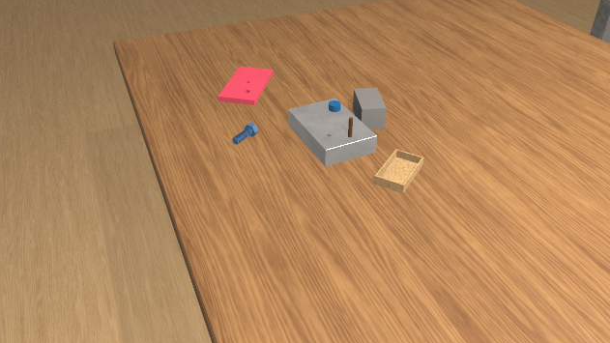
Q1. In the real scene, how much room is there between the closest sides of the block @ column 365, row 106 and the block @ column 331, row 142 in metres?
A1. 0.010

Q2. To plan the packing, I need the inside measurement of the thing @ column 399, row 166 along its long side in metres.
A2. 0.071

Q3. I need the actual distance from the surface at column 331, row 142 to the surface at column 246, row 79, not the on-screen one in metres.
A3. 0.274

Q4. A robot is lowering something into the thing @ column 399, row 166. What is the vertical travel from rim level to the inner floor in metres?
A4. 0.012

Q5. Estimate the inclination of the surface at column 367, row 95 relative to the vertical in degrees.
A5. 90

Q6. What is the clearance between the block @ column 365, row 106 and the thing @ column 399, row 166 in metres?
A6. 0.077

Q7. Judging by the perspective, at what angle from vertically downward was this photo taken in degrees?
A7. 54

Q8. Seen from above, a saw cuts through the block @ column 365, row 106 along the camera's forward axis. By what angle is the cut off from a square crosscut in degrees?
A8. 84

